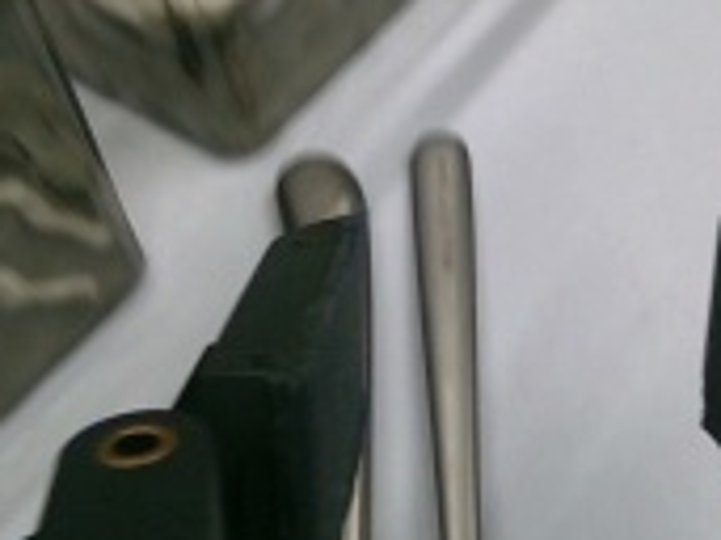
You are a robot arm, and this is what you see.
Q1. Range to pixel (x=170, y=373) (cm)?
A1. About 18.4 cm from the camera.

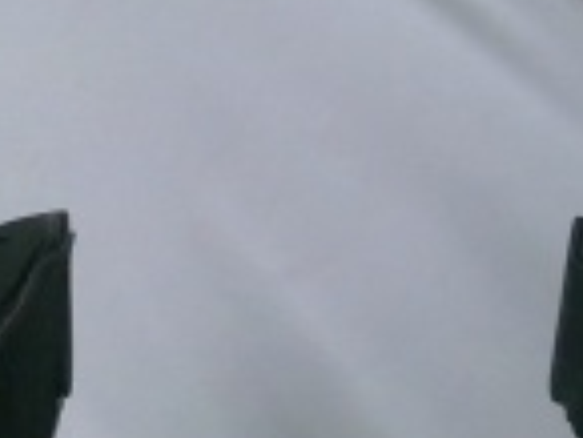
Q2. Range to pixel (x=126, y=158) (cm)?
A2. About 20.3 cm from the camera.

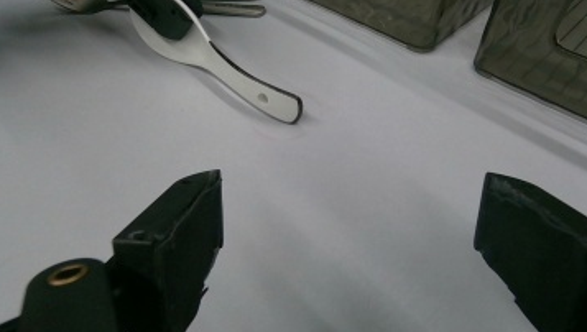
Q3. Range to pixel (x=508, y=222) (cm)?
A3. About 8.3 cm from the camera.

